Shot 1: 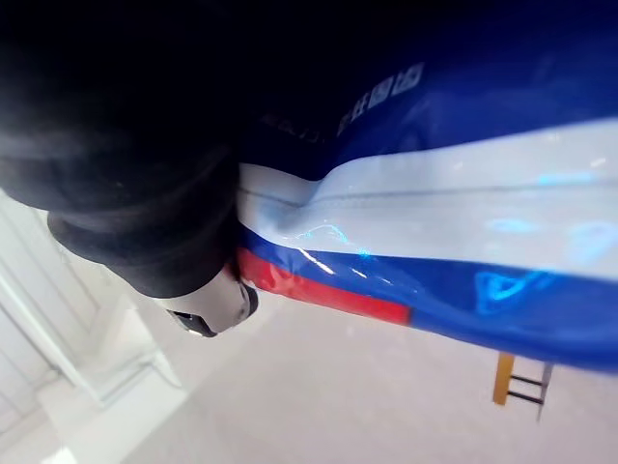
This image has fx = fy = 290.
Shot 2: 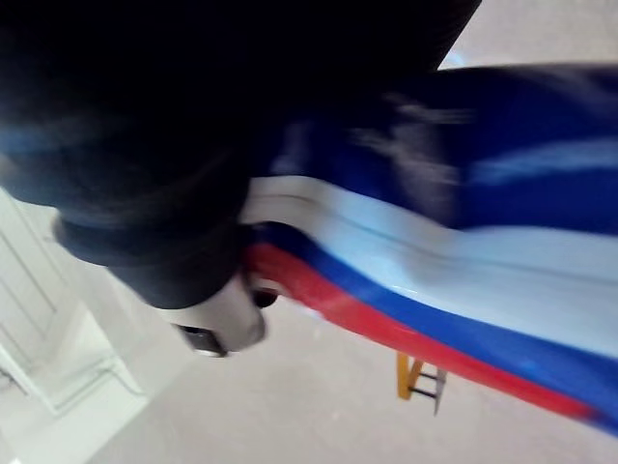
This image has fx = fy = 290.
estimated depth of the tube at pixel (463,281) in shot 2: 6 centimeters
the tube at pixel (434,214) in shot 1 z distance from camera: 5 centimeters
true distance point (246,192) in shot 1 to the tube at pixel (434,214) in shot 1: 5 centimeters
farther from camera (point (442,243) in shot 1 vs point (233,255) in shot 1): point (233,255) in shot 1
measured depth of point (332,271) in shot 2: 8 centimeters
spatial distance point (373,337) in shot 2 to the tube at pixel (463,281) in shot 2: 3 centimeters
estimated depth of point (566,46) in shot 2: 25 centimeters
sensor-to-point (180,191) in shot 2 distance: 7 centimeters
